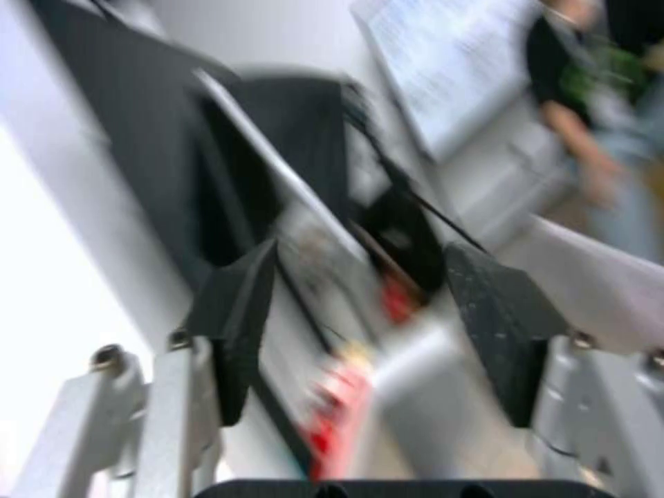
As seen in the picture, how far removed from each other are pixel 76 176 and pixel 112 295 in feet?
0.794

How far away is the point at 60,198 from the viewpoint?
71.5cm

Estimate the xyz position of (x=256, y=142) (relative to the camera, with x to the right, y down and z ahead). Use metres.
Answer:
(-0.238, -0.265, 1.057)

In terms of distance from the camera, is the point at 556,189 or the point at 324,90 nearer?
the point at 324,90

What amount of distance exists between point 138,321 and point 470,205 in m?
2.300

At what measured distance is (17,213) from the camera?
677 mm

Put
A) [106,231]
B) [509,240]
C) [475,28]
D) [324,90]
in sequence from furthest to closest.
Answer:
[509,240] > [475,28] > [324,90] > [106,231]

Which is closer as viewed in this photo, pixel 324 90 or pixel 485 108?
pixel 324 90

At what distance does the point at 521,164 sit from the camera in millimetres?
2371

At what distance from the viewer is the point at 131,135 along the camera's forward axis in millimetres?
821

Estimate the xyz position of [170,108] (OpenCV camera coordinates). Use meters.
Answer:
(-0.459, -0.309, 0.942)

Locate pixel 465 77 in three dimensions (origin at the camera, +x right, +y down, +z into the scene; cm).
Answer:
(88.1, -86.4, 216.4)

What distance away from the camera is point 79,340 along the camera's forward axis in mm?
710

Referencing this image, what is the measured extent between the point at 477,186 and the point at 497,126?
33.4 centimetres

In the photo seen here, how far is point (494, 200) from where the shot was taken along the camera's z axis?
2.450 m

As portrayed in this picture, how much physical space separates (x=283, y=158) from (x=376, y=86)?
4.755 ft

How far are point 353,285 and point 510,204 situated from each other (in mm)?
1370

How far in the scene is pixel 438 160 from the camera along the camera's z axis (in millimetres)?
2408

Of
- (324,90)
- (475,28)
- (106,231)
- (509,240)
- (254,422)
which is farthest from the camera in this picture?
(509,240)

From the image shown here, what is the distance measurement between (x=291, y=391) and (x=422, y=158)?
1802 millimetres

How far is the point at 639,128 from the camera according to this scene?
1.315 m

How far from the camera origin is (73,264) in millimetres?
707

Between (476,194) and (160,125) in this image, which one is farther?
(476,194)
